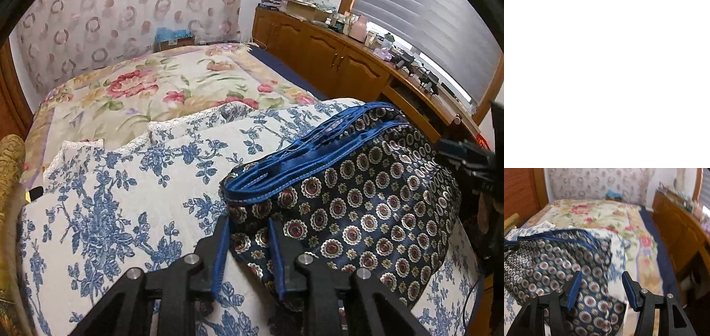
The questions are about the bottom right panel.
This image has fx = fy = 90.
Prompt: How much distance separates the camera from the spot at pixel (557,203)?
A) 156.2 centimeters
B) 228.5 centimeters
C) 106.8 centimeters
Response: C)

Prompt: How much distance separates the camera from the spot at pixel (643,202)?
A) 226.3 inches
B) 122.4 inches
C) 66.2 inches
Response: C)

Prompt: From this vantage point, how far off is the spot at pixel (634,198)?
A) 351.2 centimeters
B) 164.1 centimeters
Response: B)

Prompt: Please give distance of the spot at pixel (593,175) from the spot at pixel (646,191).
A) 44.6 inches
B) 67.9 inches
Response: A)

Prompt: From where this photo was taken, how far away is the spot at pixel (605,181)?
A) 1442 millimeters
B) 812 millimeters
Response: A)

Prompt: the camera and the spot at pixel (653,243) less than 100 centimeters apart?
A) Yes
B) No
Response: A)

